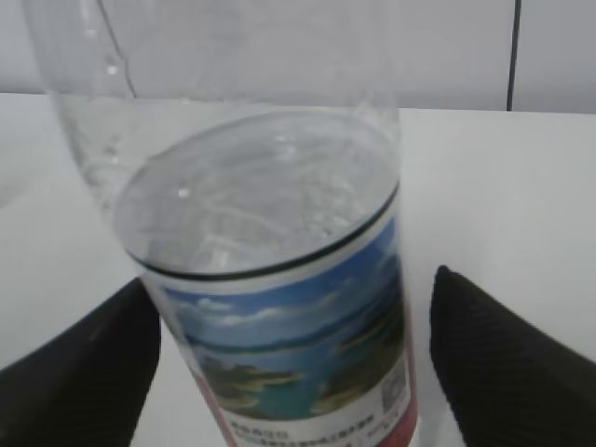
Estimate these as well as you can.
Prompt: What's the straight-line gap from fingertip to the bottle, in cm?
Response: The bottle sits 3.7 centimeters from the gripper's fingertips.

